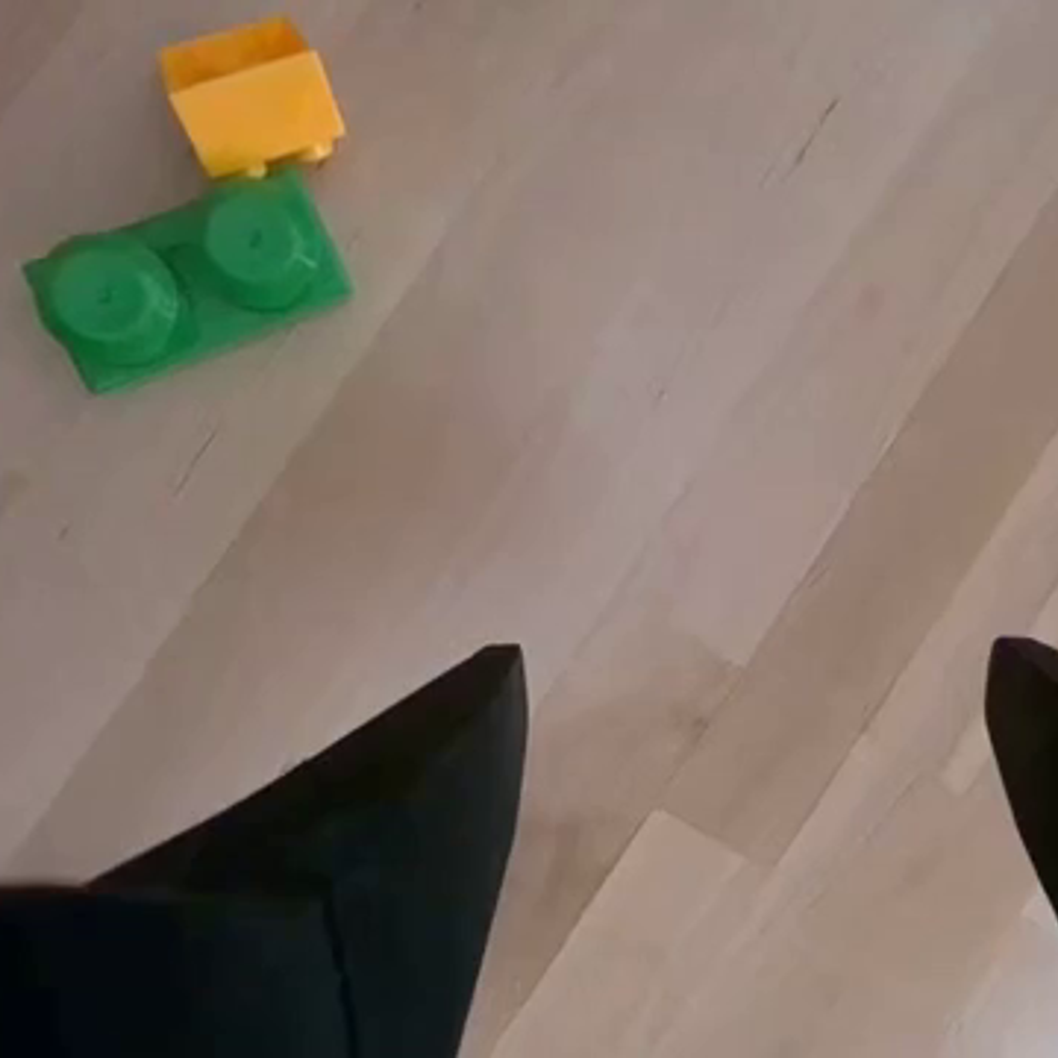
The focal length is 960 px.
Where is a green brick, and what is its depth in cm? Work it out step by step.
Position in the image: (180, 283)
Edges: (49, 331), (324, 228)
Span in the image = √((324 - 49)² + (331 - 228)²) = 294 px
Physical span ≈ 6.0 cm
Distance = focal length · physical span / span in the image = 960 · 6.0 / 294 = 19.6 cm
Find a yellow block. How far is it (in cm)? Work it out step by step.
Position in the image: (245, 77)
Edges: (180, 121), (326, 79)
Span in the image = √((326 - 180)² + (121 - 79)²) = 152 px
Physical span ≈ 3.2 cm
Distance = focal length · physical span / span in the image = 960 · 3.2 / 152 = 20.2 cm
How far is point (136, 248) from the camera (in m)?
0.198
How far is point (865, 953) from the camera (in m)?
0.313
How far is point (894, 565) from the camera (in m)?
0.299
